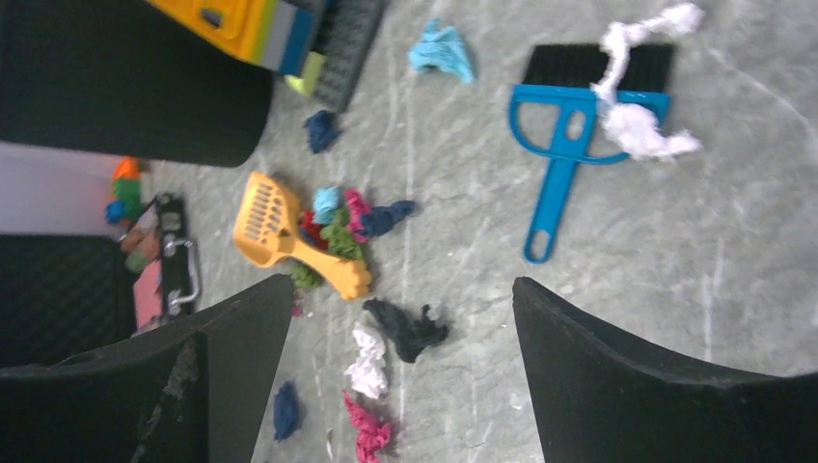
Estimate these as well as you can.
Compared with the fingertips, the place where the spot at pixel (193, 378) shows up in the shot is lower.
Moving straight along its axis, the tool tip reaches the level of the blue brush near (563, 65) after 197 mm.
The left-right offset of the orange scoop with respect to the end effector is 154 mm to the left.
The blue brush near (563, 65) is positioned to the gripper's right.
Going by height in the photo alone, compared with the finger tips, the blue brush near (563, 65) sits higher.
